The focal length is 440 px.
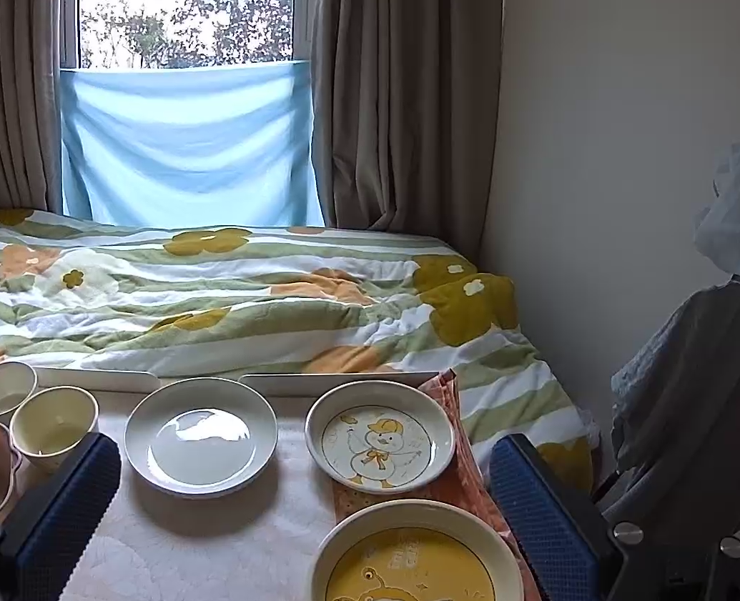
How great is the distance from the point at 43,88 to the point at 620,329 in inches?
75.02

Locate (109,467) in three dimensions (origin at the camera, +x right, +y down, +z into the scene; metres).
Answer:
(-0.064, 0.042, 0.091)

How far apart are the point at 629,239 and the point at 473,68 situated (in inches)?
31.89

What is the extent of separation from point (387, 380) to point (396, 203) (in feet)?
3.450

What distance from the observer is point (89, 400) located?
0.425 meters

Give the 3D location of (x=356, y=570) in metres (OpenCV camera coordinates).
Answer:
(-0.004, 0.249, 0.351)

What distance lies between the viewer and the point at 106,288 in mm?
1031

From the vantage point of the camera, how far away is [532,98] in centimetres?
116.3

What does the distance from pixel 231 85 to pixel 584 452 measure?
5.130 feet

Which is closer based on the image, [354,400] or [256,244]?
[354,400]

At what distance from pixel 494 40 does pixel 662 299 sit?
3.355 feet

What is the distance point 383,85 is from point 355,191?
16.03 inches

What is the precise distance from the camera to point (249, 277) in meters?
1.159

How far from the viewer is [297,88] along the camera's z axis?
1.472 meters

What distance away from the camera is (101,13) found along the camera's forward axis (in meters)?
1.160

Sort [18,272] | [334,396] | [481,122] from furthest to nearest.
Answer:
[481,122] → [18,272] → [334,396]

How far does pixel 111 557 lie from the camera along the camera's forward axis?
0.317 metres

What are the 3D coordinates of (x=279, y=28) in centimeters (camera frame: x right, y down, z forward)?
(-29.5, -101.4, 137.8)

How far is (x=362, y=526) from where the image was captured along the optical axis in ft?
1.245

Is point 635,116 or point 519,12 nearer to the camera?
point 635,116

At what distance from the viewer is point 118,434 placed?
0.450m

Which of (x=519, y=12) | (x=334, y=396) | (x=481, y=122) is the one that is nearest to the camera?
(x=334, y=396)

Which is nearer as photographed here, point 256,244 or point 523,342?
point 523,342
